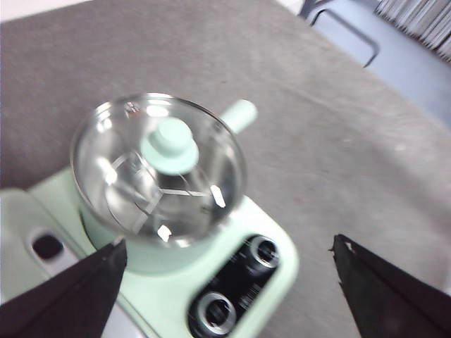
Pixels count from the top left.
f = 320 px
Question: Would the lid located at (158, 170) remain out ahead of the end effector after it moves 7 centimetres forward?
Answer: Yes

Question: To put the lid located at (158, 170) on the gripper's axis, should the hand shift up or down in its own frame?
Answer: Down

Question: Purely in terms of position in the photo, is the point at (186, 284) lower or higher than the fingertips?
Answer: Lower

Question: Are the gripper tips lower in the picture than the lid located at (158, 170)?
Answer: Yes

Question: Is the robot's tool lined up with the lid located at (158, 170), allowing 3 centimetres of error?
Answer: No

